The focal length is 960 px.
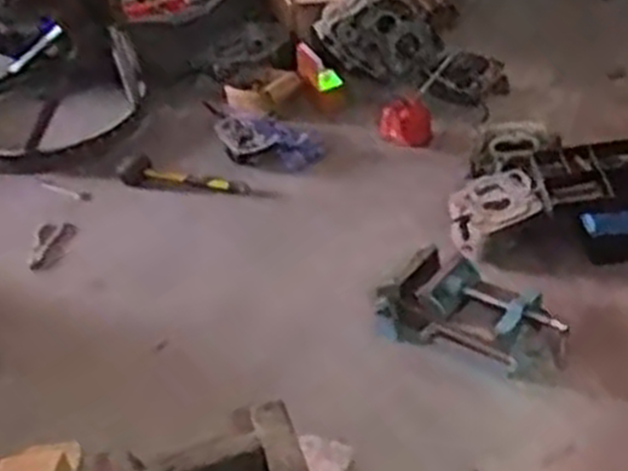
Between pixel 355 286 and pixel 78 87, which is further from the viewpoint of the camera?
pixel 78 87

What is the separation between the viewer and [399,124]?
2.46m

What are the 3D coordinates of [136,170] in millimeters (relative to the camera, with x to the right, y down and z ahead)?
(-400, -147, 2357)

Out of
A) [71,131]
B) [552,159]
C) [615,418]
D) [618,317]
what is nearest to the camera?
[615,418]

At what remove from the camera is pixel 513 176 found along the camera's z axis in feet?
6.70

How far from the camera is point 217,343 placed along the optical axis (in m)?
1.89

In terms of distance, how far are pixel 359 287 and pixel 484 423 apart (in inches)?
14.42

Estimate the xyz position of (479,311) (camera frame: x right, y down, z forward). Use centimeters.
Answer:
(30.5, 13.9, 174.2)

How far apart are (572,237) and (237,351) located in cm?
70.0

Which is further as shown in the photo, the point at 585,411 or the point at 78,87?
the point at 78,87

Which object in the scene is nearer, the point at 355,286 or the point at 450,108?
the point at 355,286

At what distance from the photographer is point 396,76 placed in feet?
9.00

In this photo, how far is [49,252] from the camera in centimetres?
221.4

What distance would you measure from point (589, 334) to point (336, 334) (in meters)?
0.47

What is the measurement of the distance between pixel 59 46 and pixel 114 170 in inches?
15.70

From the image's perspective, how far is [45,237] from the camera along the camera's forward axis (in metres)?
2.23

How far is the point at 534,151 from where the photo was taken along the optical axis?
205.8 centimetres

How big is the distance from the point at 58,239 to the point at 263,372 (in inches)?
25.80

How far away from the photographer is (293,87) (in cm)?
267.1

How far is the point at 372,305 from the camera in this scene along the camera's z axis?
1800 millimetres

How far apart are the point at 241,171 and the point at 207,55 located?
57.5 cm

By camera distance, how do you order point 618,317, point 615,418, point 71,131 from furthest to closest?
point 71,131
point 618,317
point 615,418

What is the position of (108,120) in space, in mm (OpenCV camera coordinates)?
(-499, -282, 2566)
